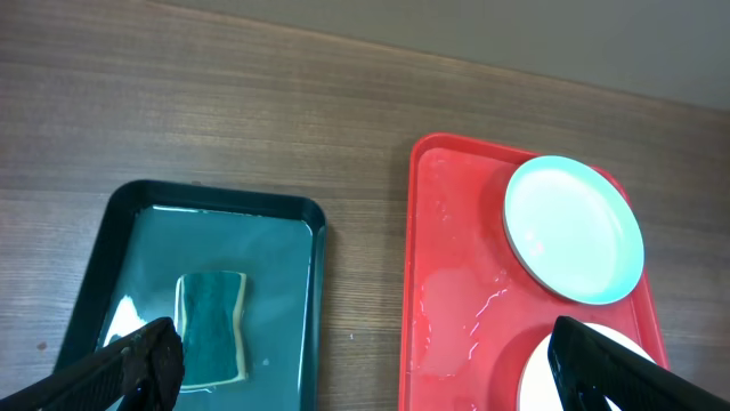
Q1. At what distance from the camera does the spot at pixel 171,113 appear? In centimetres, please. Answer in JSON.
A1. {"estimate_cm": 39.7}

Q2. Can you tell me whether the spot at pixel 356,327 or the spot at pixel 376,200 is closer to the camera? Answer in JSON.
A2. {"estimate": "spot at pixel 356,327"}

Q3. More than 30 cm between the camera and the spot at pixel 410,303? Answer in JSON.
A3. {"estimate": true}

Q4. Depth to the spot at pixel 552,244, please. In centimetres, please. Answer in JSON.
A4. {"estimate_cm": 43.4}

Q5. Depth reading at the spot at pixel 577,305? In centimetres, please. Answer in JSON.
A5. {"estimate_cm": 41.0}

Q6. Determine whether the spot at pixel 376,106 is located at a distance greater than 80 cm from the camera. Answer in JSON.
A6. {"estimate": false}

Q7. The spot at pixel 171,113 to the spot at pixel 552,244, how far? In centimetres, please. Answer in JSON.
A7. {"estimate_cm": 45.5}

